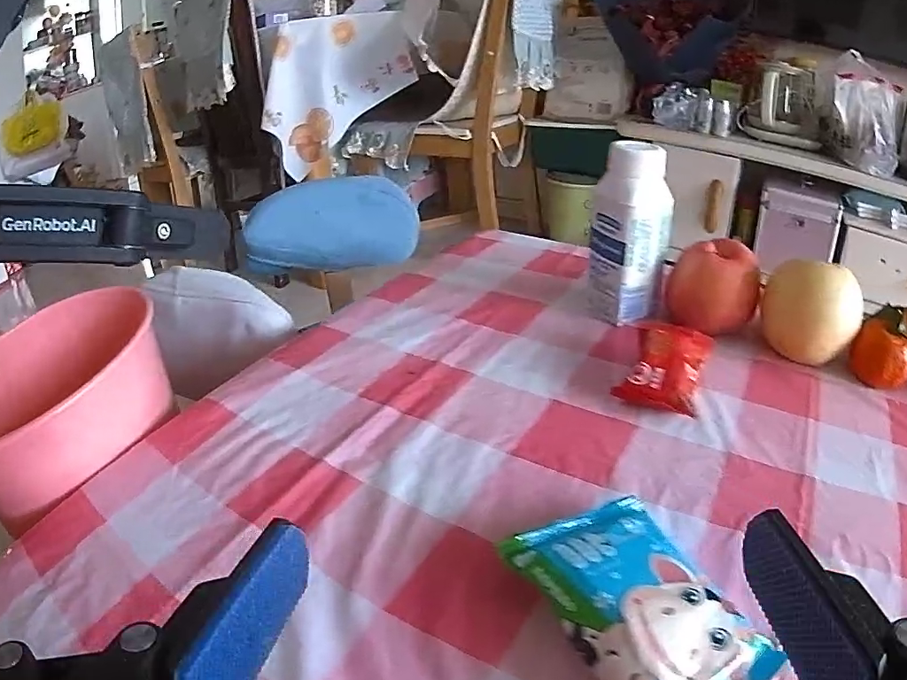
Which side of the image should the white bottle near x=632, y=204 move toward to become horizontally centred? left
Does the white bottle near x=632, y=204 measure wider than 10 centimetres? no
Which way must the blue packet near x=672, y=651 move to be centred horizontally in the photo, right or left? left
